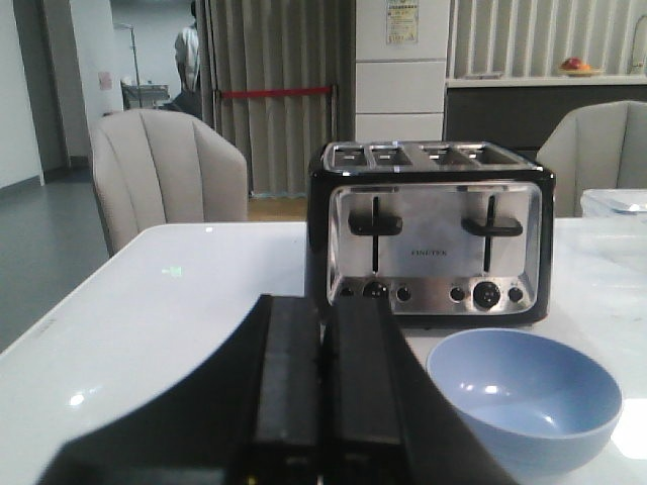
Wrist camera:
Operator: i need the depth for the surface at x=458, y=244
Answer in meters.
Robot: 0.513
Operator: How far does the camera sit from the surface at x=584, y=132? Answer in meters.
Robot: 1.641
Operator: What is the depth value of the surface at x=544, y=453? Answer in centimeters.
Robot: 31.2
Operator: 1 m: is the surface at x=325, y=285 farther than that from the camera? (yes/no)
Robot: no
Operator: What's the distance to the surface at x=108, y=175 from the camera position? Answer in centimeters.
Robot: 142.1
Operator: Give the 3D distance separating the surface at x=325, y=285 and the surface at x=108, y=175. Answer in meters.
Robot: 1.104
